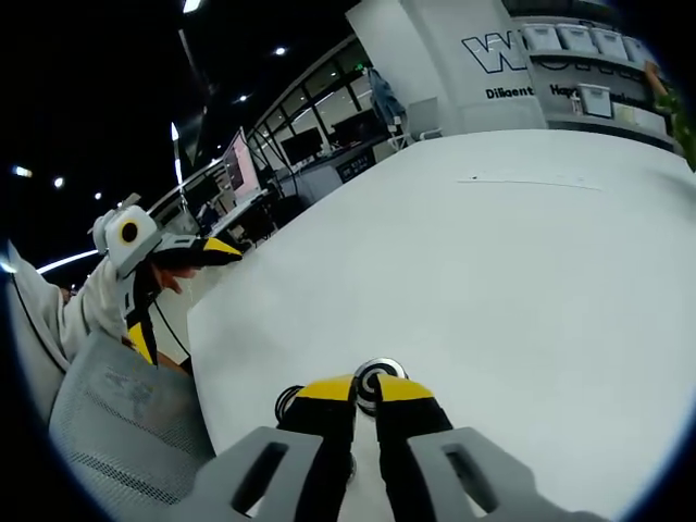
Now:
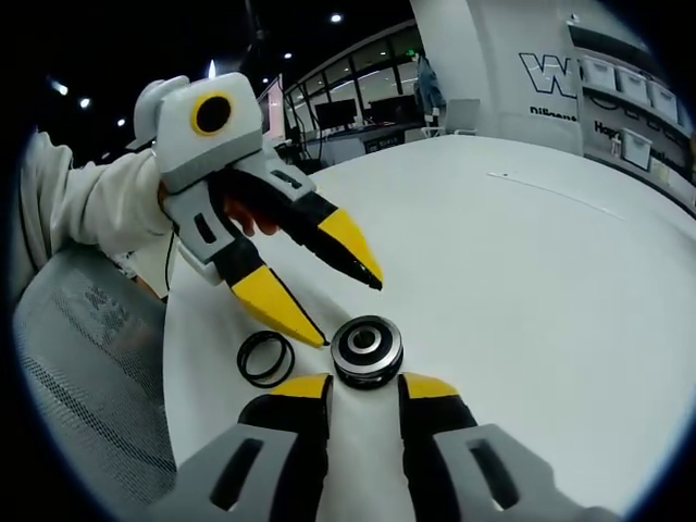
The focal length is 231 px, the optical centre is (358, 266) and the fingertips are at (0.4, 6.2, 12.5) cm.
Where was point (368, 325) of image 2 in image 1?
[376, 367]
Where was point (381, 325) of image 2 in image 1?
[383, 365]
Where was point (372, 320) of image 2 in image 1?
[377, 362]
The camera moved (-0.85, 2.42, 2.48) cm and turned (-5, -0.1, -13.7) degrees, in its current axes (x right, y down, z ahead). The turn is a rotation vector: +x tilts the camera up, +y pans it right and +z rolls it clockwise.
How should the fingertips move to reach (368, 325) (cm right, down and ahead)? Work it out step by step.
Match in image 1: (376, 367)
Lens distortion: too large to triangulate
Estimated depth ≈ 13.3 cm
Right of the camera = (x − centre x) × depth ÷ focal length = (368 − 358) × 13.3 ÷ 231 = 0.6 cm
Down from the camera = (y − centre y) × depth ÷ focal length = (325 − 266) × 13.3 ÷ 231 = 3.4 cm
From the fingertips = (right, down, depth) − fingertips = (0.6, 3.4, 13.3) − (0.4, 6.2, 12.5) = (0.2, -2.8, 0.8) cm
Is that point where the fingertips would close? no
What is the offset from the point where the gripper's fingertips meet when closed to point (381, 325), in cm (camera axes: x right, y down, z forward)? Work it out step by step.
Match in image 1: (383, 365)
Lens distortion: too large to triangulate
Estimated depth ≈ 13.2 cm
Right of the camera = (x − centre x) × depth ÷ focal length = (381 − 358) × 13.2 ÷ 231 = 1.3 cm
Down from the camera = (y − centre y) × depth ÷ focal length = (325 − 266) × 13.2 ÷ 231 = 3.4 cm
From the fingertips = (right, down, depth) − fingertips = (1.3, 3.4, 13.2) − (0.4, 6.2, 12.5) = (0.9, -2.8, 0.7) cm
Is that point where the fingertips would close? no
